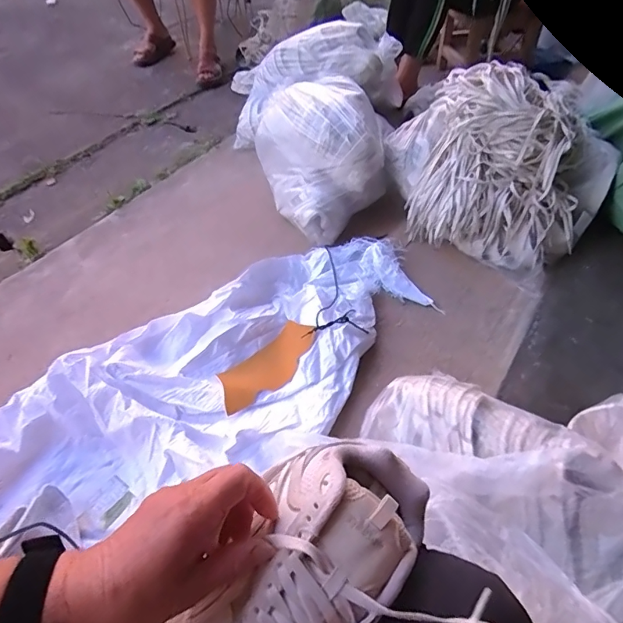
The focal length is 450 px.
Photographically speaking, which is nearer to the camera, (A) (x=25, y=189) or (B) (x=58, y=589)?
(B) (x=58, y=589)

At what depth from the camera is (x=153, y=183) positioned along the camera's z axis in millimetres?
1519

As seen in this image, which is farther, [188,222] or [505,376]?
[188,222]

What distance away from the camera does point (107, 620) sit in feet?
0.838

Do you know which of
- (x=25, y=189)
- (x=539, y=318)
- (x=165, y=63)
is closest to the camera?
(x=539, y=318)

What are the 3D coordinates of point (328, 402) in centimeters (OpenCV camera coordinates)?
(3.2, 17.0, 84.7)

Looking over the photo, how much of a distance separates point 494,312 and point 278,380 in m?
0.514

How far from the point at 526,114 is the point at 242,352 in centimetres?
81.9

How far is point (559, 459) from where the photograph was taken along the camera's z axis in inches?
24.39

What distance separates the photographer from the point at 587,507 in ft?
1.952

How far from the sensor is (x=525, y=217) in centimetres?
106.0

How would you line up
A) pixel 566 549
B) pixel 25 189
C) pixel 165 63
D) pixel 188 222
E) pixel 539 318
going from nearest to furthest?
pixel 566 549 → pixel 539 318 → pixel 188 222 → pixel 25 189 → pixel 165 63

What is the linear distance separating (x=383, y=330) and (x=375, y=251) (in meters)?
0.219

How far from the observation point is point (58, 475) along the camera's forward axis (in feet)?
2.732

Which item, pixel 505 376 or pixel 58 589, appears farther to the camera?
pixel 505 376

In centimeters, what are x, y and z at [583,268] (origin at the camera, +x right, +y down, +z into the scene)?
(67.1, -10.6, 111.6)

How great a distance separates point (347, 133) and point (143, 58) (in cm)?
183.3

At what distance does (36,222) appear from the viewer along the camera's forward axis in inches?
58.19

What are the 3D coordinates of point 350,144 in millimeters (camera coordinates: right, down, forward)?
(99, -421, 1139)

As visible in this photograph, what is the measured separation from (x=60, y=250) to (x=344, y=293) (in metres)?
0.839

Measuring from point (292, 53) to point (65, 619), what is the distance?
62.88 inches

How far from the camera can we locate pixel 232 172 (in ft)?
4.994

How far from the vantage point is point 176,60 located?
2.285 meters
